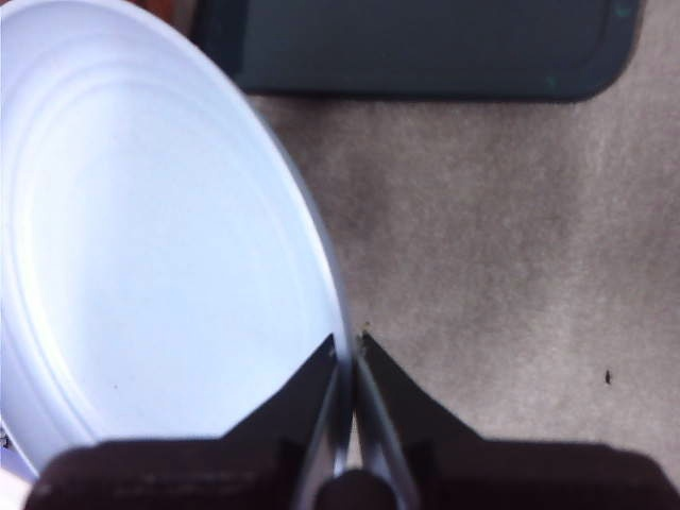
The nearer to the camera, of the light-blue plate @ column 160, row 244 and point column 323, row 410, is point column 323, row 410.
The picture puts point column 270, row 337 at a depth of 15.6 centimeters.
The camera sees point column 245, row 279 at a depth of 15.6 centimeters.
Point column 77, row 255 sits 19.4 centimeters from the camera.
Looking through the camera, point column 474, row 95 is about 24.5 centimeters away.
